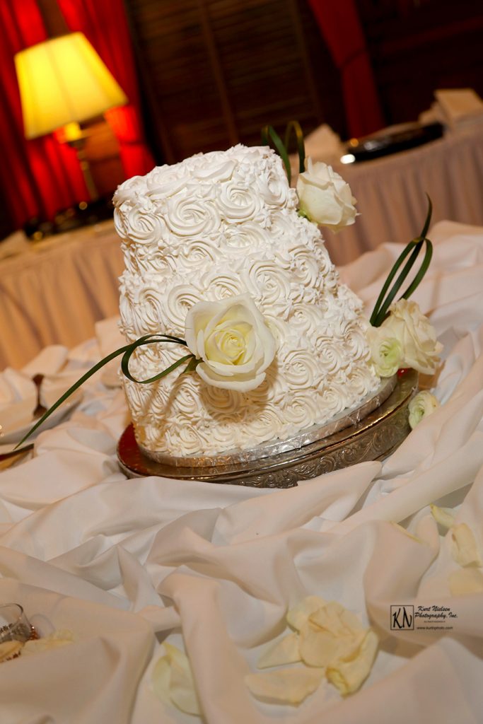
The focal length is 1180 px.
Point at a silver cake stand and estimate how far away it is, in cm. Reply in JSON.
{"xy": [298, 450], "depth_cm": 129.1}
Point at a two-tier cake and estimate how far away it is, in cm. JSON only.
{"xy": [228, 263], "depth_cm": 127.5}
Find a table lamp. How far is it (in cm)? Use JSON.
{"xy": [65, 92], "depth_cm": 316.1}
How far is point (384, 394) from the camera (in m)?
1.353
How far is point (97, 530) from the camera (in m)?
1.318
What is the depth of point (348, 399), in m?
1.323
